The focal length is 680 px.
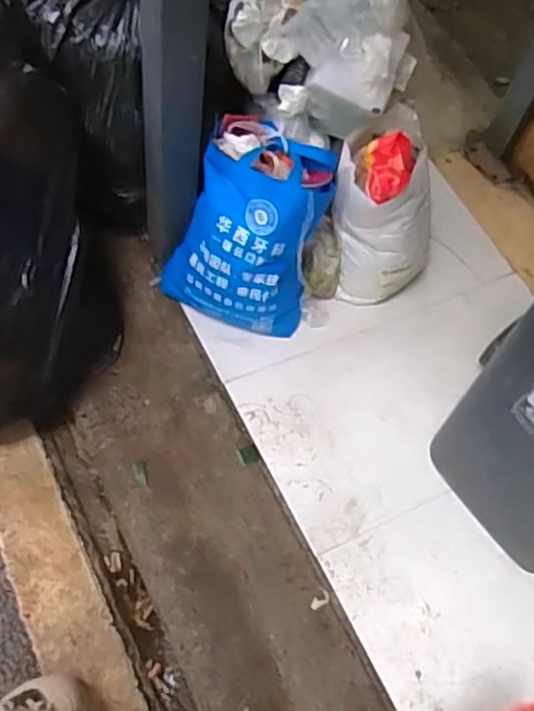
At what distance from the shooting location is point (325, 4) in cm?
140.5

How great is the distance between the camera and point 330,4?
1.41 metres

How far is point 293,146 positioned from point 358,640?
99.8cm

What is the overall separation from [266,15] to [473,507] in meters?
1.09

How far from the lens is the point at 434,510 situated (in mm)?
1383

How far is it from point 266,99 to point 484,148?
908 millimetres

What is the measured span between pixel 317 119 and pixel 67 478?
38.43 inches

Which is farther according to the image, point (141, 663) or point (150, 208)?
point (150, 208)

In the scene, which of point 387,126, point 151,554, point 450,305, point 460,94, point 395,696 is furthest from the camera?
point 460,94

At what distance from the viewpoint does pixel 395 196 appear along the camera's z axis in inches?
54.15

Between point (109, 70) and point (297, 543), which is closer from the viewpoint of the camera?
point (297, 543)

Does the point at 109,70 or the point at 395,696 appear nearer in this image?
the point at 395,696

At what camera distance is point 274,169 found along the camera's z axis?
4.723ft

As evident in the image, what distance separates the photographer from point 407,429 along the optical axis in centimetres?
147.9

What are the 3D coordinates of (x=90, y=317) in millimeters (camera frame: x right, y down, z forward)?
(-379, -80, 1472)

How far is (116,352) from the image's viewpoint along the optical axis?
1614 millimetres

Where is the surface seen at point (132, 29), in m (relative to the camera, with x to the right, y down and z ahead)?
(-0.270, -0.652, 1.410)

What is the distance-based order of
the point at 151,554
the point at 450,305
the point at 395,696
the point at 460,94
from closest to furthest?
the point at 395,696 → the point at 151,554 → the point at 450,305 → the point at 460,94

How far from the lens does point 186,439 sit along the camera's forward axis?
1.45m

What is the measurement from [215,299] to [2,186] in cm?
49.2

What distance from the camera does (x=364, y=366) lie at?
1.56 m

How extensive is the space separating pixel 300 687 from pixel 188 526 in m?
0.38

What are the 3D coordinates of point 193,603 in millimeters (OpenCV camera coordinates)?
(-143, 487, 1305)
